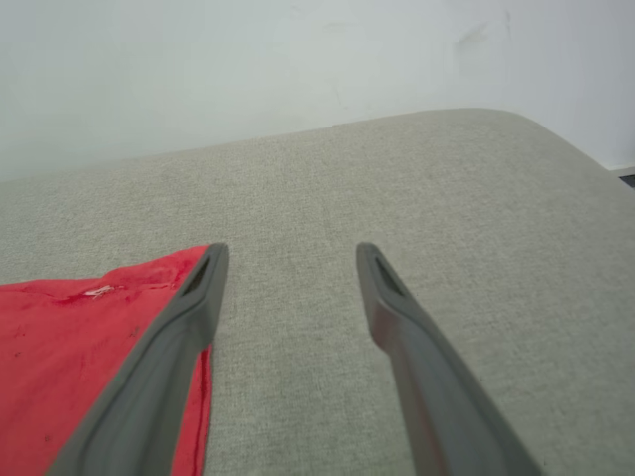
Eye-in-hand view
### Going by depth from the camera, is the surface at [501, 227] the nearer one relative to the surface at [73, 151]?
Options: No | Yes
Yes

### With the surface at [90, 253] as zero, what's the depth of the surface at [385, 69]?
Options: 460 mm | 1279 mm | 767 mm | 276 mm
276 mm

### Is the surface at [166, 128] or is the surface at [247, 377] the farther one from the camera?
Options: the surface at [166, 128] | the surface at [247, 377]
the surface at [166, 128]

